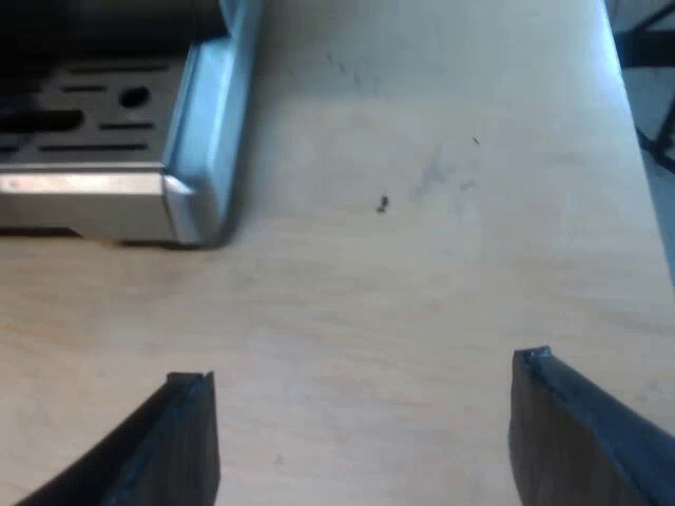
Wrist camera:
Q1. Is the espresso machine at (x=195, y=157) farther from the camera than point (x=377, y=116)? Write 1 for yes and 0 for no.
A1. 0

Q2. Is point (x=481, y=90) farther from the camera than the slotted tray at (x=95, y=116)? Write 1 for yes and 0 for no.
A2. 1

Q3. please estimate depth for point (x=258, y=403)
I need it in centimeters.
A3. 35 centimeters

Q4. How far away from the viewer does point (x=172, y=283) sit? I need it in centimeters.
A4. 39 centimeters

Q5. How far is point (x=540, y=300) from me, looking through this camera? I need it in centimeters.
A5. 36 centimeters

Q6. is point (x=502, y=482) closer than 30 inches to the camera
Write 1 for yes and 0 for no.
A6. 1

